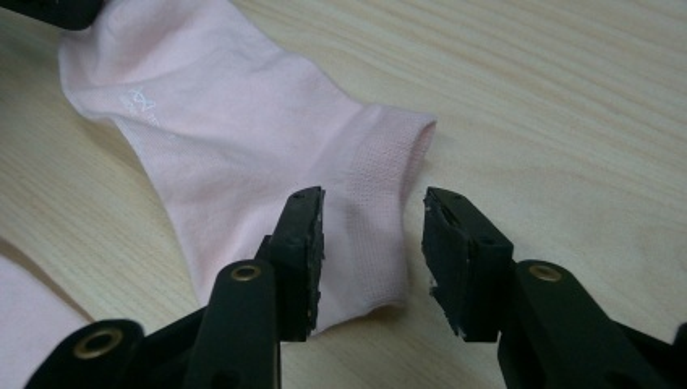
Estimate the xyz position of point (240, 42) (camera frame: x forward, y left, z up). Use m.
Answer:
(0.151, 0.044, 0.065)

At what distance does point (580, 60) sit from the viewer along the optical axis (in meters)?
0.143

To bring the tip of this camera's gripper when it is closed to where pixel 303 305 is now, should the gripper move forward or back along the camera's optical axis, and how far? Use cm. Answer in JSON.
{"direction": "back", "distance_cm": 3.9}

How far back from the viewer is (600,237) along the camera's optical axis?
0.120 metres

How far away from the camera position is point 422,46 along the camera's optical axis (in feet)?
0.490

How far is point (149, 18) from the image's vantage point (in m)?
0.152

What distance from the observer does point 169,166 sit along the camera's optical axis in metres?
0.118

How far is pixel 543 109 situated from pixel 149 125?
0.145 m

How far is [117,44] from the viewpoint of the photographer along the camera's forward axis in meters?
0.150

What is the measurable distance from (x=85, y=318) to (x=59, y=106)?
91 mm

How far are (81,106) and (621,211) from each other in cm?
20.8

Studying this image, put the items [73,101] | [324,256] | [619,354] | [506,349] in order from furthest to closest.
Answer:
[73,101] > [324,256] > [506,349] > [619,354]

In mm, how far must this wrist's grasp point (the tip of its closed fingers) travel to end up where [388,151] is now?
22

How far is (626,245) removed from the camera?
0.118m

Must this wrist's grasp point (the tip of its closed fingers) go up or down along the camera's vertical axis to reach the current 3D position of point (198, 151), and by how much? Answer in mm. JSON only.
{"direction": "up", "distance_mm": 20}

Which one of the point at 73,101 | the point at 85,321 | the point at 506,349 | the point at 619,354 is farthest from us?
the point at 73,101

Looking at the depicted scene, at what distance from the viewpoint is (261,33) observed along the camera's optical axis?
0.508ft

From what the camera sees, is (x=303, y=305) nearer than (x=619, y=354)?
No

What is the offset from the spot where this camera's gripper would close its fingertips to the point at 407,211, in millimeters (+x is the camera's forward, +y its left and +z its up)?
(13, -14, 0)

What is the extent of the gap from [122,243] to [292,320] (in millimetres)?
88

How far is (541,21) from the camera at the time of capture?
150mm

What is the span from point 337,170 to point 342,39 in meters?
0.075

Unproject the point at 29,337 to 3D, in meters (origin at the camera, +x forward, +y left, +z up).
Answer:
(0.116, 0.103, -0.048)

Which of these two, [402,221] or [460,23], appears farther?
[460,23]

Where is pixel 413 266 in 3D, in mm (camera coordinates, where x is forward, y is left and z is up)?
(119, -24, -25)

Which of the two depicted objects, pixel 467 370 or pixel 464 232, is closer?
pixel 464 232

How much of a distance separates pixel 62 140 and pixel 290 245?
13.2 cm
